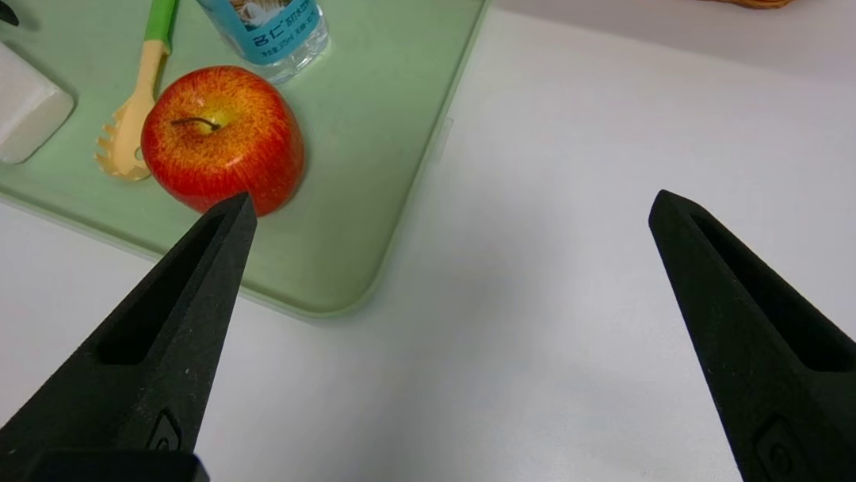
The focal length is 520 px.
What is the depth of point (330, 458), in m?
0.264
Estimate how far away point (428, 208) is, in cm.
29.7
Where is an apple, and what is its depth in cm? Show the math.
Pixel: (221, 132)
Edges: (157, 101), (296, 185)
Span in the image = sqrt((296 - 157)^2 + (185 - 101)^2) = 162 px
Real span: about 7.9 cm
Distance = focal length * real span / span in the image = 520 * 7.9 / 162 = 25.4 cm
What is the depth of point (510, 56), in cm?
32.0
